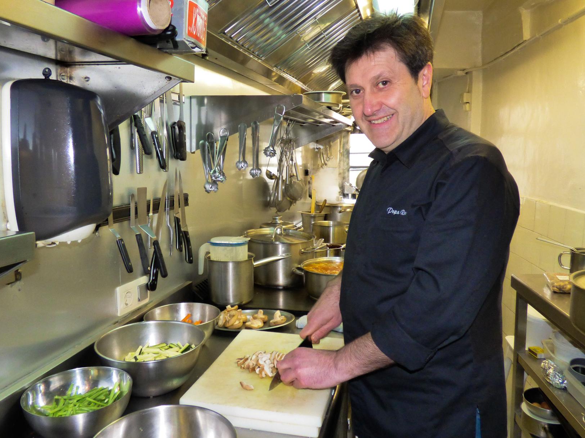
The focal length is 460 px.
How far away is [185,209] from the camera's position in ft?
6.24

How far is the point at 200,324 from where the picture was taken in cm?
141

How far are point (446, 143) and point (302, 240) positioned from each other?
116 centimetres

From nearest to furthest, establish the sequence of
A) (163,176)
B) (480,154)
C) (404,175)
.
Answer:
(480,154)
(404,175)
(163,176)

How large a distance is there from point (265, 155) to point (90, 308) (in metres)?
1.09

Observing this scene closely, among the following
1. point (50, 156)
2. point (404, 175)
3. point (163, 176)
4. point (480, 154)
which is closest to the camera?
point (50, 156)

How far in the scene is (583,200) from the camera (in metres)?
2.39

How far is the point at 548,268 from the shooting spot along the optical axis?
109 inches

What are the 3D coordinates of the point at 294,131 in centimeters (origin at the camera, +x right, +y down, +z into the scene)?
(2, -65, 342)

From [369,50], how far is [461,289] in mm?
683

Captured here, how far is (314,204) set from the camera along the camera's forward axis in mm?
3750

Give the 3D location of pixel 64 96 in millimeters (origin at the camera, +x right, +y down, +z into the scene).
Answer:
(-417, -226, 840)

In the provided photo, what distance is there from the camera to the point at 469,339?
1.15 meters

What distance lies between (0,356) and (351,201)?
4046 mm

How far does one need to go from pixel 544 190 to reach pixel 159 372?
8.83 ft

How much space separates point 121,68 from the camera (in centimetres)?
104

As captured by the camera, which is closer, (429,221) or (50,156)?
(50,156)

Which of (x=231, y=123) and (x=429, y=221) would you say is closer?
(x=429, y=221)

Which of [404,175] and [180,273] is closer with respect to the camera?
[404,175]

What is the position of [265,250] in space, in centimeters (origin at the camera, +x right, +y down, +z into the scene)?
(-13, 15, 219)

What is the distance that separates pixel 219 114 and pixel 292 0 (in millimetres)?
666

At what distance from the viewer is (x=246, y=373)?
126cm

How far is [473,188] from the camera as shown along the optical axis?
103cm
